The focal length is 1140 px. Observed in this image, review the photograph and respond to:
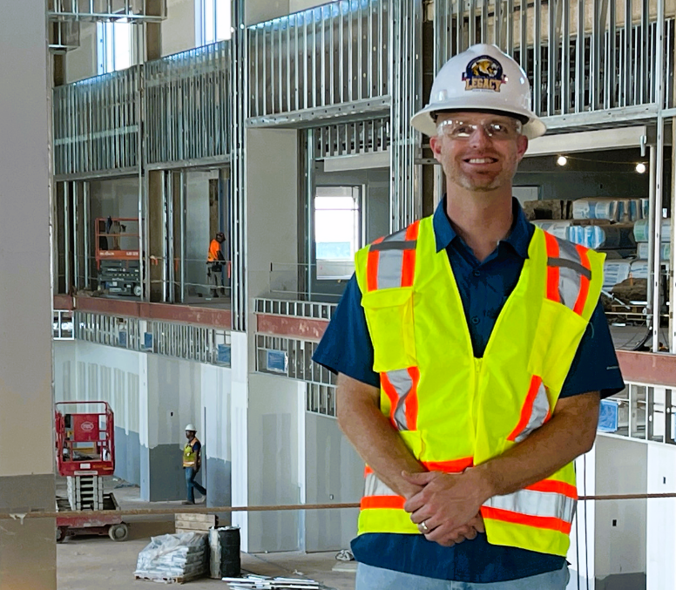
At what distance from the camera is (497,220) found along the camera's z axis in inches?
115

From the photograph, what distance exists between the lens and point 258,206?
22656 mm

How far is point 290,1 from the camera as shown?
2239 cm

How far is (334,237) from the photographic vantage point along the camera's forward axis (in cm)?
2788

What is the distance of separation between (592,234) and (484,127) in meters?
14.2

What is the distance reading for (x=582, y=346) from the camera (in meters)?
2.86

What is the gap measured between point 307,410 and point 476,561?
19.4 meters

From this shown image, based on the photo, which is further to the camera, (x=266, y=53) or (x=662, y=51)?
(x=266, y=53)

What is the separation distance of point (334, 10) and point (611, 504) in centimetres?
982

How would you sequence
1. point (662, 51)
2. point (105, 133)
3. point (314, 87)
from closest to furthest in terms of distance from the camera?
point (662, 51)
point (314, 87)
point (105, 133)

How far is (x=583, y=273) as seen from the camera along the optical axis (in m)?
2.90

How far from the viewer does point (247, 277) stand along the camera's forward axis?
2278cm

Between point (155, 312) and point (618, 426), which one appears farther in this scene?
point (155, 312)

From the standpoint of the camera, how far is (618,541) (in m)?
15.5

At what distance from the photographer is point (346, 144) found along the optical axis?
71.4 feet

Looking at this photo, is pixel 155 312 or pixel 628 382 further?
pixel 155 312

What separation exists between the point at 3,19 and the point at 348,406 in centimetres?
510

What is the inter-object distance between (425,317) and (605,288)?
46.2 ft

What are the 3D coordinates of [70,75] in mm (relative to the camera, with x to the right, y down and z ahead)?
(-8240, -6753, 35031)

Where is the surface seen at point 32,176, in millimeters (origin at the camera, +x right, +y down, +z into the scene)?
(-1883, -731, 7023)

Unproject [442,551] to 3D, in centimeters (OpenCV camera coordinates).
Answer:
(25, 61, 270)

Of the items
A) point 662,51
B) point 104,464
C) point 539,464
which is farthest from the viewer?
point 104,464

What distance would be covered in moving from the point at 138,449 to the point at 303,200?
11.2 metres
